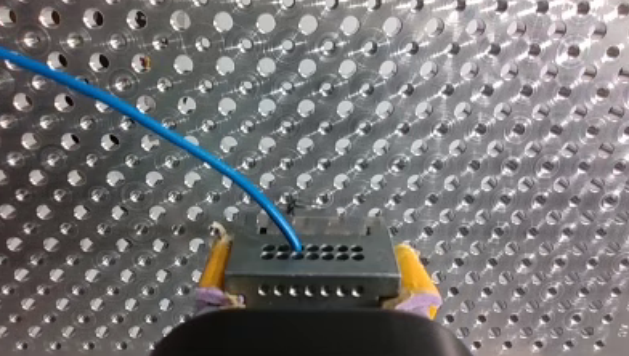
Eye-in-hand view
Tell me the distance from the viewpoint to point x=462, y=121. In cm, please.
around 25.3 cm
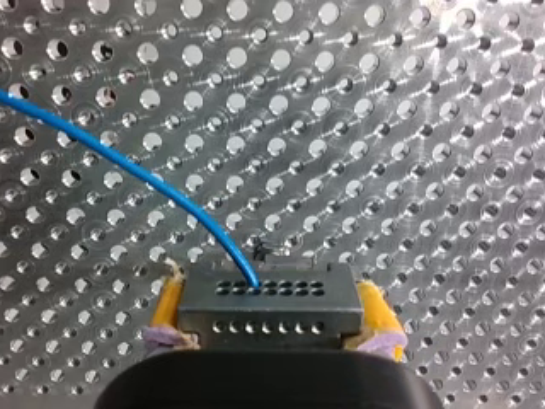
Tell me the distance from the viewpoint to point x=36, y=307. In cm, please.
around 27.8 cm
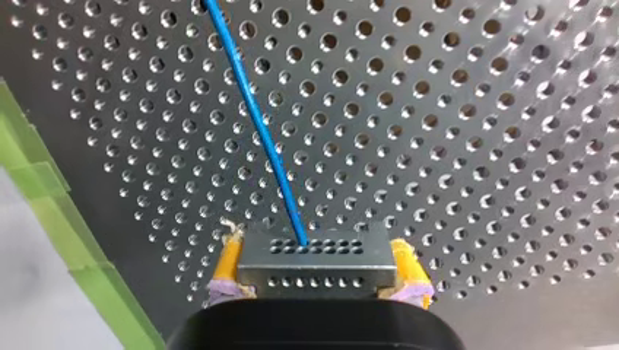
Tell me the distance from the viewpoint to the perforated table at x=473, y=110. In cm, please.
around 24.5 cm
